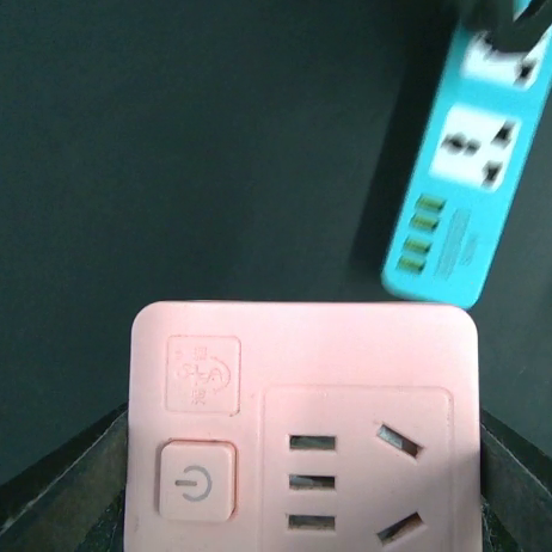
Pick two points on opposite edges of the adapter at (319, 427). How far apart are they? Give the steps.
Real size ~ 6.0 cm
Opposite edges: (129, 427), (478, 427)
Size in the image = 478 - 129 = 349 px
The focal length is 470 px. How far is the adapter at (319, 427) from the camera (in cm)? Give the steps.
Depth = focal length * real size / size in the image = 470 * 6.0 / 349 = 8.1 cm
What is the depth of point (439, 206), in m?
0.231
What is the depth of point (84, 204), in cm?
29.2
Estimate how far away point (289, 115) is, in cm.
26.8
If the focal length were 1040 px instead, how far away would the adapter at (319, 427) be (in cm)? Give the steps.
Depth = focal length * real size / size in the image = 1040 * 6.0 / 349 = 17.9 cm
